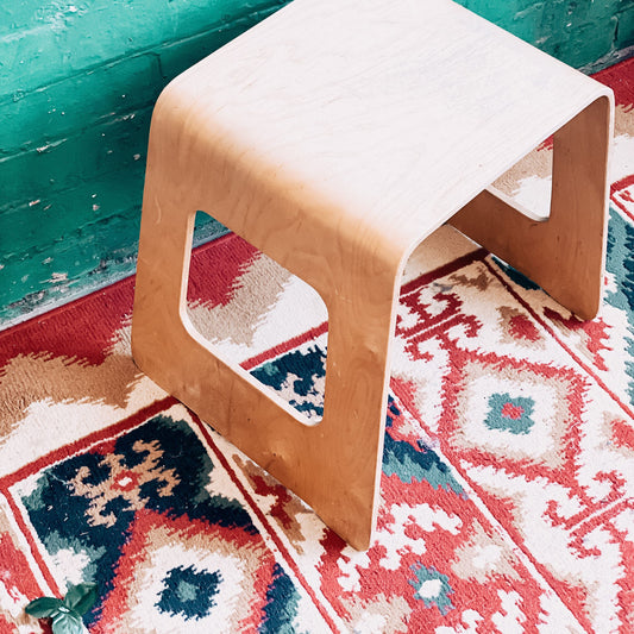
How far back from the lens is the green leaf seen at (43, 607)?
approx. 5.4 feet
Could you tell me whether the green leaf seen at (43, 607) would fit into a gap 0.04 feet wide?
no
